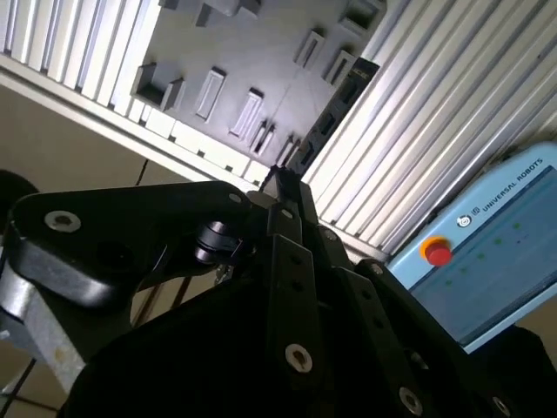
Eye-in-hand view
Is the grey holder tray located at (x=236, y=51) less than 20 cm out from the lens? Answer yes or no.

no

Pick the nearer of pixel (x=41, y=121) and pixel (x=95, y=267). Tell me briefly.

Pixel (x=95, y=267), it seems.

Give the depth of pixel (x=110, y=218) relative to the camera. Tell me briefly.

I'd say 7.8 cm.

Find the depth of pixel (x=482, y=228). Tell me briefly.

Depth: 42.6 cm.

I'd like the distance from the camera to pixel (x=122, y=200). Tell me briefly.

It's 8.4 cm away.

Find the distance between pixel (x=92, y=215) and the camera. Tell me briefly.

Somewhere near 7.6 cm.

